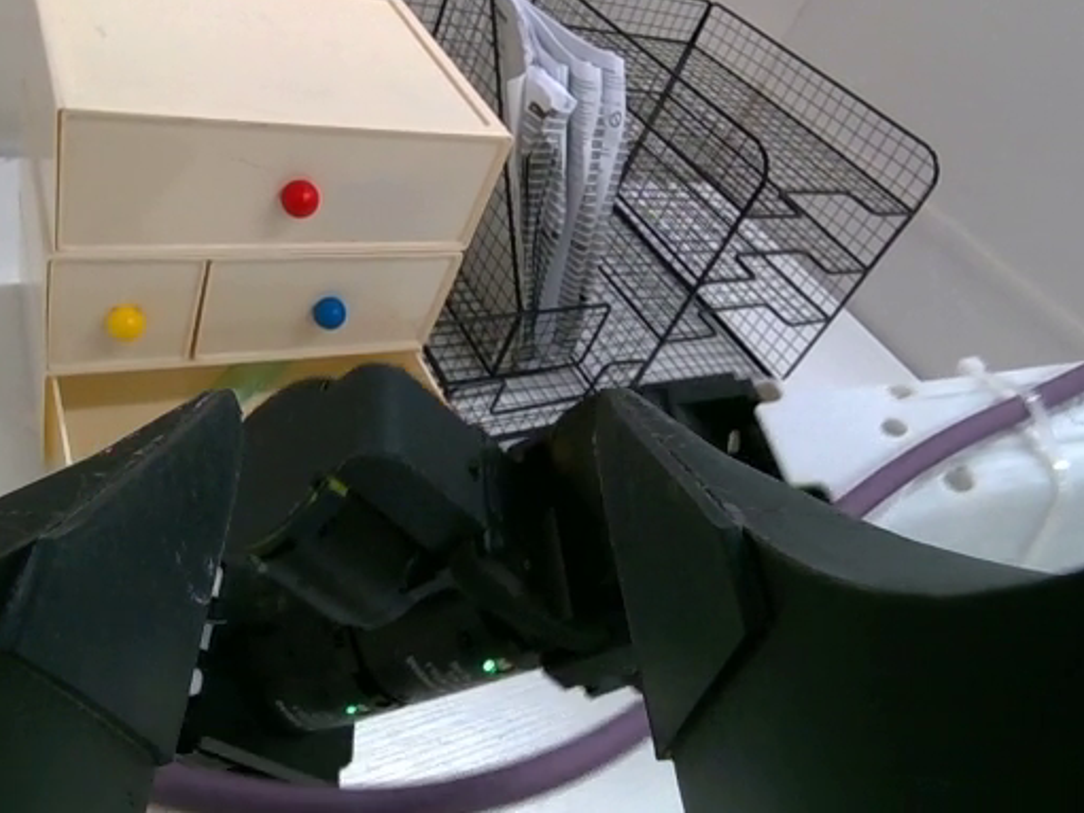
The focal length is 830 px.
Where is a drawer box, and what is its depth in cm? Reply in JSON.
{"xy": [92, 410], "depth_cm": 48.3}
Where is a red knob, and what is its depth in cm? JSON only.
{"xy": [300, 196], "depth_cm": 41.0}
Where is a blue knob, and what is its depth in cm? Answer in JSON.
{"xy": [327, 313], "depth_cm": 47.7}
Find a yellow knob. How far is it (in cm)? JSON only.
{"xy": [126, 323], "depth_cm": 42.3}
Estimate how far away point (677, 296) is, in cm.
84.6
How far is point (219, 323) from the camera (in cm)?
45.8
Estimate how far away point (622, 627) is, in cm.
22.4
